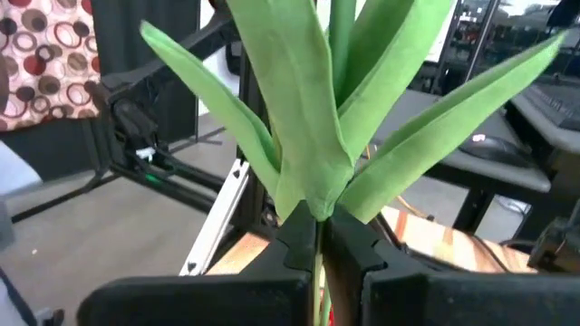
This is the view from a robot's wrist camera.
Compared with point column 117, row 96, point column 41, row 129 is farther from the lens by 47.7 in.
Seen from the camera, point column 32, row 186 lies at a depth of 26.6 in.
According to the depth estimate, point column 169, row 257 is 56.9 in from the camera.
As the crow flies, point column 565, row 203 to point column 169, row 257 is 58.8 in.
